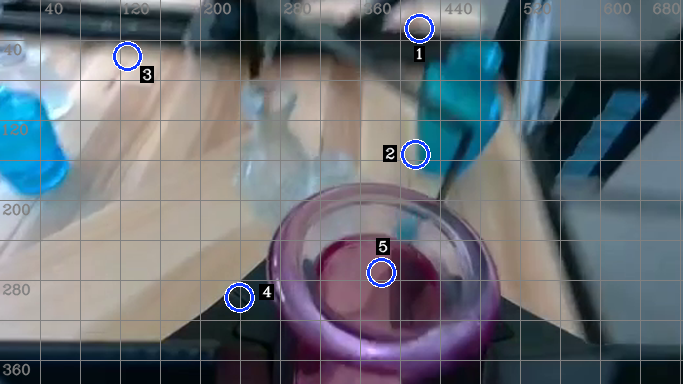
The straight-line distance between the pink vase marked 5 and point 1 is 591 mm.
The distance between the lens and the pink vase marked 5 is 75 mm.
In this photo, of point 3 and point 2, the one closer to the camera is point 2.
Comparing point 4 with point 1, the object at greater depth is point 1.
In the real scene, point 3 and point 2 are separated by 399 mm, point to point.
